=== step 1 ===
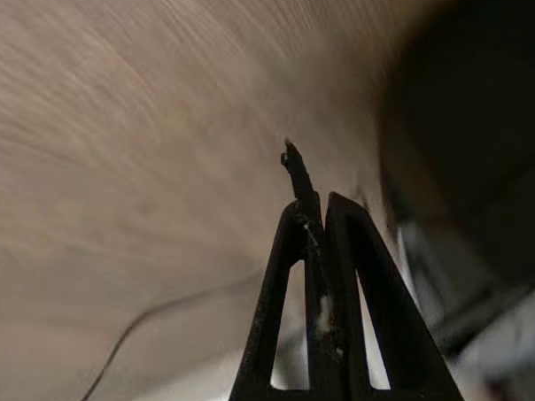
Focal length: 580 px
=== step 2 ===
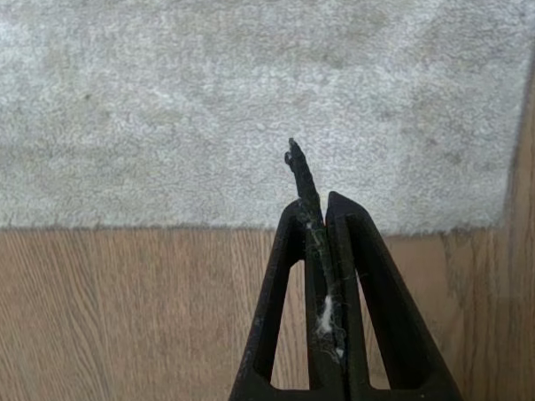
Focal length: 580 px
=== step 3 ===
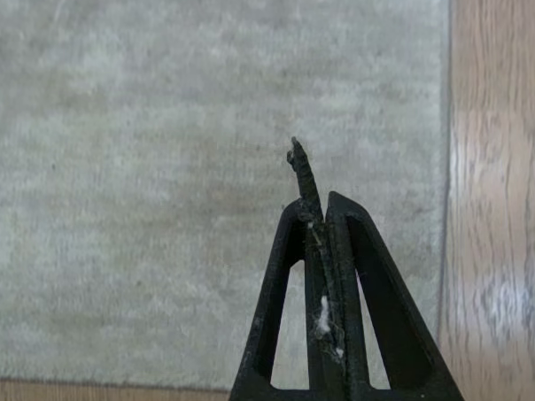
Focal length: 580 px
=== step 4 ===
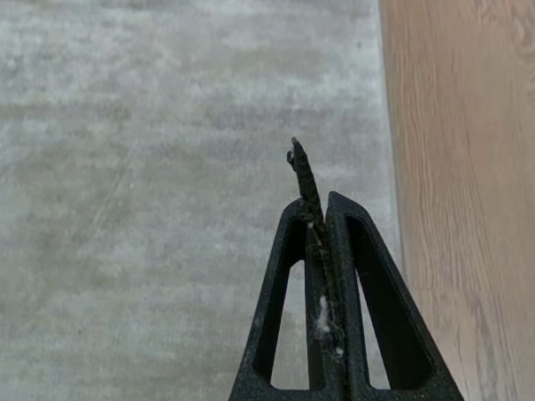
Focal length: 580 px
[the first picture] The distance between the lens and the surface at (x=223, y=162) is 52.0 centimeters.
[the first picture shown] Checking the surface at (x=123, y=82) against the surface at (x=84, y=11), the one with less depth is the surface at (x=84, y=11).
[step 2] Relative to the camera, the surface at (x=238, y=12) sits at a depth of 41.9 centimeters.
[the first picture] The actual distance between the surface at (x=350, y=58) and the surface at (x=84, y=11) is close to 21.0 centimeters.
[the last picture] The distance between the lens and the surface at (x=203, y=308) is 79.1 centimeters.
